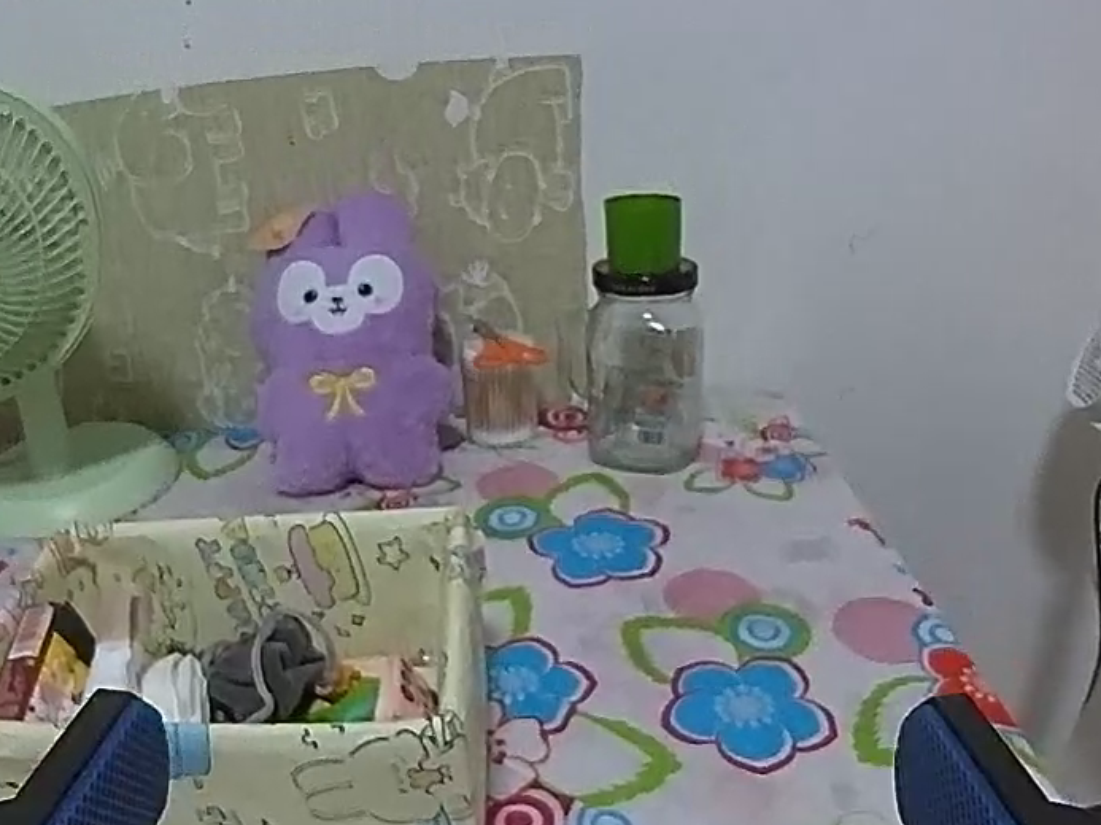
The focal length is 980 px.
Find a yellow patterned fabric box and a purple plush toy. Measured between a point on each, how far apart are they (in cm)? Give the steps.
Yellow patterned fabric box: at (285, 819), depth ≈ 30.5 cm
Purple plush toy: at (356, 388), depth ≈ 65.6 cm
Offset in the image plane ≈ 16.4 cm
Depth offset = 65.6 - 30.5 = 35.1 cm
Total distance = sqrt(offset in the image plane^2 + depth offset^2) = sqrt(16.4^2 + 35.1^2) = 38.7 cm
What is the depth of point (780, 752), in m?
0.409
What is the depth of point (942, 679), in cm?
44.5
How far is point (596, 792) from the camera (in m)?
0.394
